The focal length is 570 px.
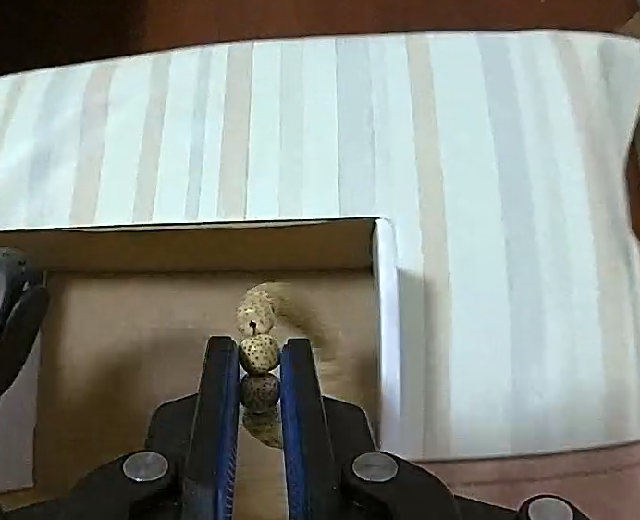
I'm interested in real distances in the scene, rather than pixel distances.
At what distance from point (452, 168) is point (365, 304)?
0.08 meters

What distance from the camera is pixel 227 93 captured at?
0.954 ft

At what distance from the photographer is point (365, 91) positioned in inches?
11.13

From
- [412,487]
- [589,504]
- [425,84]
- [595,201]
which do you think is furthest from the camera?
[425,84]

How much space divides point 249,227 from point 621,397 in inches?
7.31

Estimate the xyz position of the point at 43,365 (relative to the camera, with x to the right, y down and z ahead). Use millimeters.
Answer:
(-139, 57, 263)

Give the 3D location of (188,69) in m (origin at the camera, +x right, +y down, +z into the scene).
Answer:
(-0.072, -0.105, 0.297)

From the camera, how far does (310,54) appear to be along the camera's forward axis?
29.1 centimetres

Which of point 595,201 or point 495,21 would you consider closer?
point 595,201

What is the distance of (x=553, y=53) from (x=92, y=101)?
259 mm

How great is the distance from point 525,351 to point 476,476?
0.196ft

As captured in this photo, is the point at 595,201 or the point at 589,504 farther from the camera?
the point at 595,201

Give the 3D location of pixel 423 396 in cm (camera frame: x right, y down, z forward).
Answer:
(4.6, 6.1, 24.6)

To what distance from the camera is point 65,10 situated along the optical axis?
87.2 centimetres

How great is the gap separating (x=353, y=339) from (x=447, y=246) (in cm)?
6.0

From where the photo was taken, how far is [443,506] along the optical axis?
72mm

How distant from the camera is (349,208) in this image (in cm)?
27.0

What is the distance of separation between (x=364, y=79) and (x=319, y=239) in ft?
0.36

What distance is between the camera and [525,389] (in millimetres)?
241

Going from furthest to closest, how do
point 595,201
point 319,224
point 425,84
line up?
point 425,84 → point 595,201 → point 319,224

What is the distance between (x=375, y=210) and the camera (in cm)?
26.8

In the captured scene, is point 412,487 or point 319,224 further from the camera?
point 319,224

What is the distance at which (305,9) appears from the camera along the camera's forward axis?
2.691 ft
